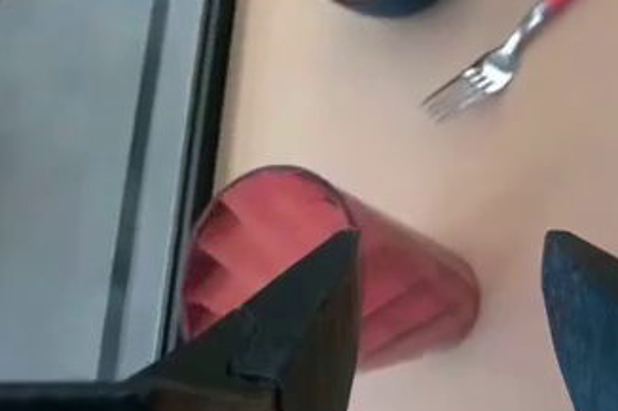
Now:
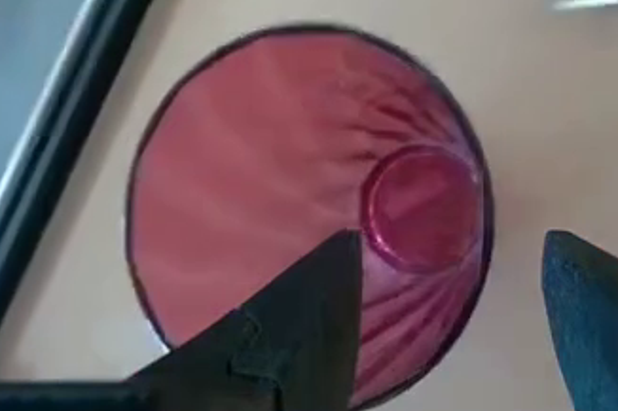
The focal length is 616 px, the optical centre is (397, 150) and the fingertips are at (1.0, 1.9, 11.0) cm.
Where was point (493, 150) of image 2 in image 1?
[451, 238]
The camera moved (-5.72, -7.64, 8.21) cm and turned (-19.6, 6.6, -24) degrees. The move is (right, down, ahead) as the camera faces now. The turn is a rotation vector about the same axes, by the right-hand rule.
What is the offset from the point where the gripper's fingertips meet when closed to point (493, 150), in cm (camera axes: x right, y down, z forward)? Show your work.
In image 1: (451, 238)
Lens distortion: small
Corrected for the turn = (451, 238) rotated by (19.6, -6.6, 24) degrees = (385, 31)
Disparity in y = 31 - 150 = -119 px
Pixels from centre = 31 - 150 = -119 px
Depth = (focal length * move down - pixels from centre * move ahead) / disparity = (616 * (-7.64) - (-119) * 8.21) / (-119) = (-4706.24 - (-976.99)) / (-119) = -3729.25 / (-119) = 31.3 cm
Right of the camera = (x - centre x) * depth / focal length = (493 - 397) * 31.3 / 616 = 4.9 cm
Down from the camera = (y - centre y) * depth / focal length = (150 - 150) * 31.3 / 616 = 0.0 cm
From the fingertips = (right, down, depth) - fingertips = (4.9, 0.0, 31.3) - (1.0, 1.9, 11.0) = (3.9, -1.9, 20.3) cm
Between the fingers? no
